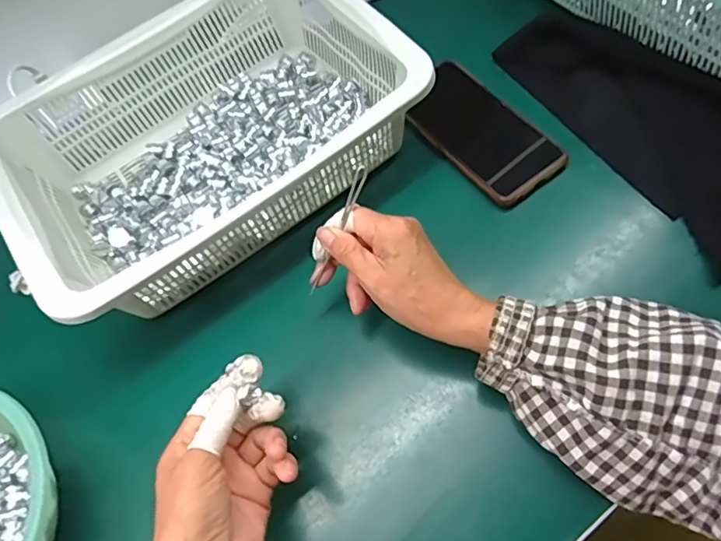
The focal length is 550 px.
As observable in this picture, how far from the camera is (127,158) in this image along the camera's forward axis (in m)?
0.55

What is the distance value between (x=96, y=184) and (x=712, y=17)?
54.1 cm

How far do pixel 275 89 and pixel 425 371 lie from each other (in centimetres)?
32.3

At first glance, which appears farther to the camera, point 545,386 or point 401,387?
point 401,387

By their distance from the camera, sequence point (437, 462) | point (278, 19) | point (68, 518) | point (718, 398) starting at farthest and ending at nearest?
point (278, 19), point (68, 518), point (437, 462), point (718, 398)

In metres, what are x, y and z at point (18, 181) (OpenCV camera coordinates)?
(-0.272, -0.070, 0.464)

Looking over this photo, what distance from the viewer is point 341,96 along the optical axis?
1.698ft

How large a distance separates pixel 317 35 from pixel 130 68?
195mm

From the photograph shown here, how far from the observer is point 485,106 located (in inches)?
19.47

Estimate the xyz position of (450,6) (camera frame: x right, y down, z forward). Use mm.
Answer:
(105, -300, 627)

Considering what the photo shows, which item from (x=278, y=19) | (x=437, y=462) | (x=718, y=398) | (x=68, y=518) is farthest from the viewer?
(x=278, y=19)

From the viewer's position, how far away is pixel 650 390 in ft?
1.00

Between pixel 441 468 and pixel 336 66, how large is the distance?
0.40m

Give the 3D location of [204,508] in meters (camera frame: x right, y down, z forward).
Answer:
(-0.083, 0.129, 0.298)

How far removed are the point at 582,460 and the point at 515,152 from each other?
26.5cm

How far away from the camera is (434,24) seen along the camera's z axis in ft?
2.08

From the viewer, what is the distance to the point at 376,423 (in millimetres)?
390

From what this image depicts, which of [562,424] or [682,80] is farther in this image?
[682,80]

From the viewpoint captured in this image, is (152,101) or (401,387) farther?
(152,101)

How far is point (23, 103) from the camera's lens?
50.7 centimetres

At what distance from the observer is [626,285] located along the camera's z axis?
1.317ft

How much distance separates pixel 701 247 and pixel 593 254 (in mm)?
81

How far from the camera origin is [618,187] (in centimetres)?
44.0
